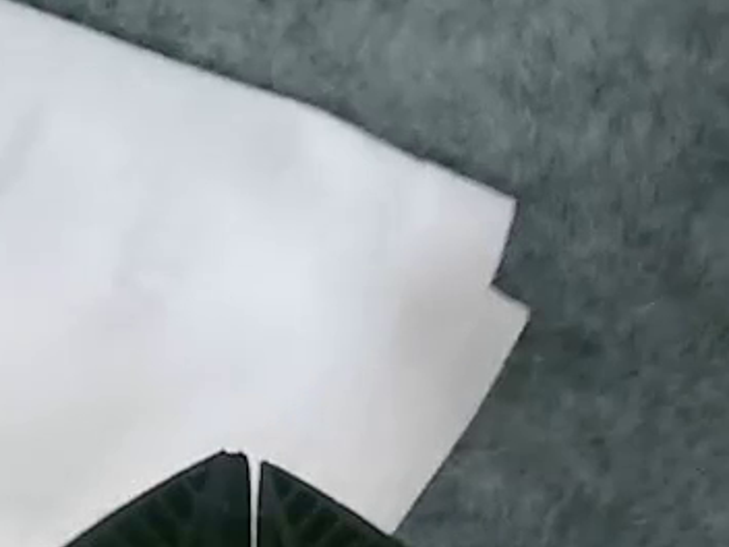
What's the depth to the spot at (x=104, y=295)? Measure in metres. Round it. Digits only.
0.18
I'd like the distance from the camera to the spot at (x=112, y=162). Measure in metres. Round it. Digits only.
0.18
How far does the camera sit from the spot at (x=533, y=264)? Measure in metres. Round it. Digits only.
0.20
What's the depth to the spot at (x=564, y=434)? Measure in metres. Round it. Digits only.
0.21
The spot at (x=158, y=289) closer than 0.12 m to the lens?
no
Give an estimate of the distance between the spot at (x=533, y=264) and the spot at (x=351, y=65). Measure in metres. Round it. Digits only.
0.06
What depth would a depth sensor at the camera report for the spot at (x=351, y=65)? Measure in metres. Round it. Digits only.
0.19
